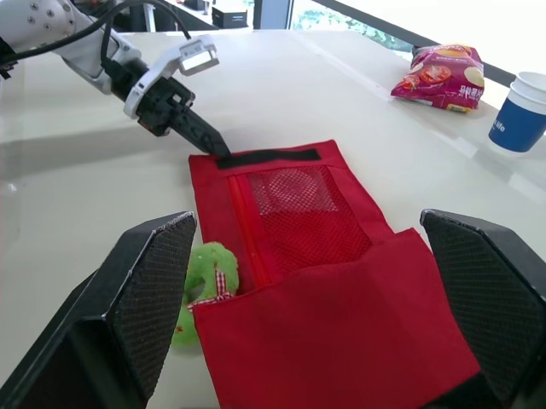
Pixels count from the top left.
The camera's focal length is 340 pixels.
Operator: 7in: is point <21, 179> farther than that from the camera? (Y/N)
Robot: Y
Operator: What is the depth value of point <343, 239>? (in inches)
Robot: about 12.1in
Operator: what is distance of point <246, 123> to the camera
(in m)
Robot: about 0.446m
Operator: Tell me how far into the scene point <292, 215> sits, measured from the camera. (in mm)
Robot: about 326mm
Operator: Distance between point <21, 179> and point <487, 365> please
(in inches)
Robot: about 15.6in
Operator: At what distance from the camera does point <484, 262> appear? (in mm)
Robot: about 72mm
